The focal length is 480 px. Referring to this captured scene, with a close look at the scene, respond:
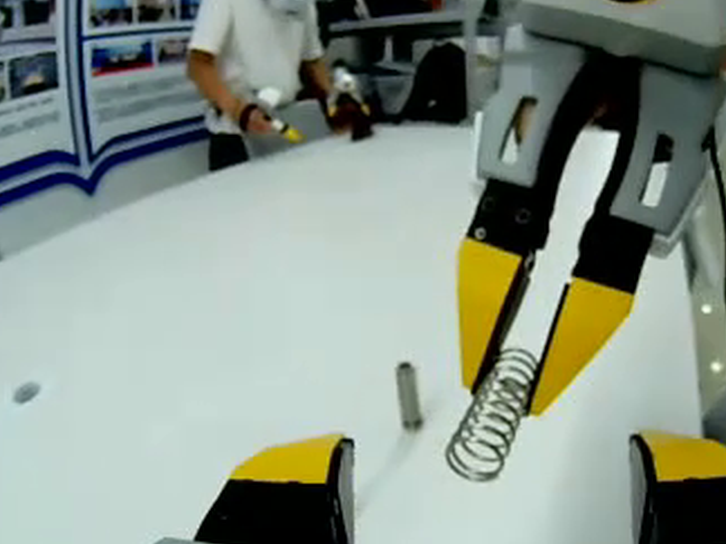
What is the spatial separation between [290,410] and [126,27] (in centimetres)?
235.0

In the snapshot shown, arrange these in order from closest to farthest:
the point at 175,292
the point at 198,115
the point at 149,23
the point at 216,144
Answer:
the point at 175,292, the point at 216,144, the point at 149,23, the point at 198,115

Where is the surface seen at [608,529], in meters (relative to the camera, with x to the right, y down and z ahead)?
(0.136, 0.164, 0.231)

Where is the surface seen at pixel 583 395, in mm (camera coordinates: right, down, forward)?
(173, 105, 347)

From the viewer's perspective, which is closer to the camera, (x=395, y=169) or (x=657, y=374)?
(x=657, y=374)

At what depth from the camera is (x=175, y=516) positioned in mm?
288

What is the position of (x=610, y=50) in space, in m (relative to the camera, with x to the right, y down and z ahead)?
(0.082, -0.076, 0.133)

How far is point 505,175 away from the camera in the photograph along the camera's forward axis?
14.7cm

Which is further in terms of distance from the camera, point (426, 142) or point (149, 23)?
point (149, 23)

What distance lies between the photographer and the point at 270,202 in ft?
3.195

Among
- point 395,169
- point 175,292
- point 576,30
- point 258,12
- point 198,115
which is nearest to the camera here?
point 576,30

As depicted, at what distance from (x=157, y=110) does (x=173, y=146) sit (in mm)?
219

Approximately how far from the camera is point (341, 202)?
91.2cm

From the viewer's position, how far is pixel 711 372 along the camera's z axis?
1251 millimetres

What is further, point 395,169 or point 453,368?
point 395,169

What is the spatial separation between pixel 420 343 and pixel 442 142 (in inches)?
42.42

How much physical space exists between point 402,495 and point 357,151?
1200 millimetres

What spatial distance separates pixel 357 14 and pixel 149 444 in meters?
2.333

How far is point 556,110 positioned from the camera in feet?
0.469

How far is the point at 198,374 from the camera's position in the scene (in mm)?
443

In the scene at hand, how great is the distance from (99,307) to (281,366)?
328 millimetres

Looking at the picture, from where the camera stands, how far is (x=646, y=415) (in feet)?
1.011

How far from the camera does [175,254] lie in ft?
2.448
